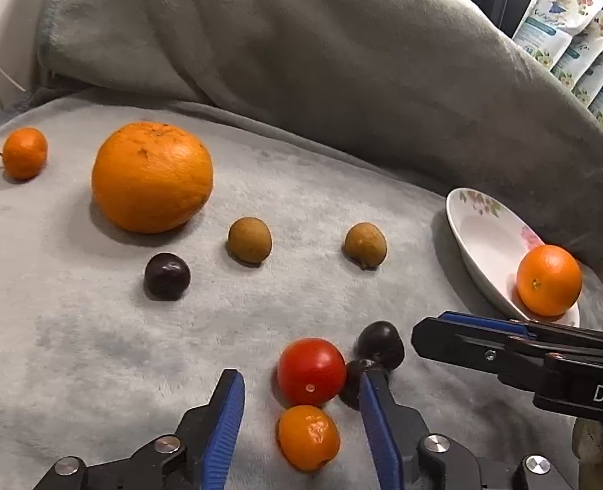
**Question:** How far does the spot at [95, 316] sit from the spot at [493, 28]?
[A] 38 centimeters
[B] 19 centimeters
**Answer:** [A] 38 centimeters

**Question:** Taking depth into account, what's the distance between the spot at [175, 425] and the spot at [488, 230]?
[A] 17 centimeters
[B] 33 centimeters
[C] 47 centimeters
[D] 23 centimeters
**Answer:** [B] 33 centimeters

**Question:** Do you think the spot at [557, 442] or the spot at [95, 316] is closer to the camera?
[A] the spot at [95, 316]
[B] the spot at [557, 442]
**Answer:** [A] the spot at [95, 316]

**Question:** Please compare the spot at [493, 28] and the spot at [175, 425] and say which is nearer to the camera.
[A] the spot at [175, 425]
[B] the spot at [493, 28]
**Answer:** [A] the spot at [175, 425]

**Question:** How far off is the spot at [212, 73] from whoever took this picture?
[A] 17 centimeters
[B] 11 centimeters
[C] 46 centimeters
[D] 28 centimeters
**Answer:** [D] 28 centimeters

